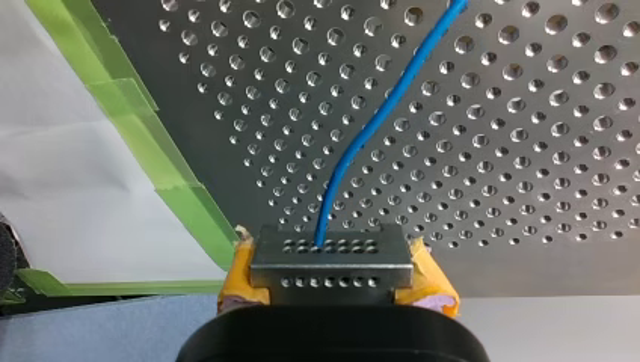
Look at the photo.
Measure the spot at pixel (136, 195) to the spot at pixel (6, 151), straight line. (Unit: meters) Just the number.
0.115
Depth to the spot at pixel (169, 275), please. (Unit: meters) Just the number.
0.461
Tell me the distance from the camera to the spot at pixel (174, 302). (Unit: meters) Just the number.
0.503
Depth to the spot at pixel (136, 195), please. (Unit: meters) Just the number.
0.372
